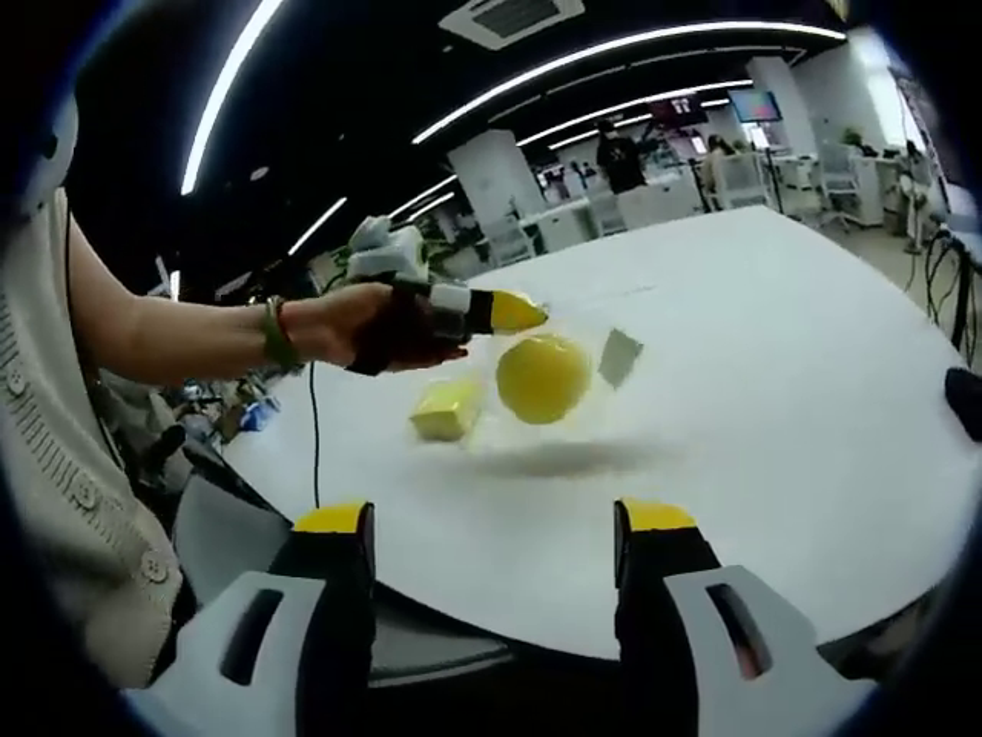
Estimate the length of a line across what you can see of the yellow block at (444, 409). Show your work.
Real size ≈ 8.9 cm
Endpoints: (415, 409), (479, 409)
Size in the image = 479 − 415 = 64 px
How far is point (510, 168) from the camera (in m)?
4.852
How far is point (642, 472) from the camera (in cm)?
24.5
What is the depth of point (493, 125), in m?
4.500
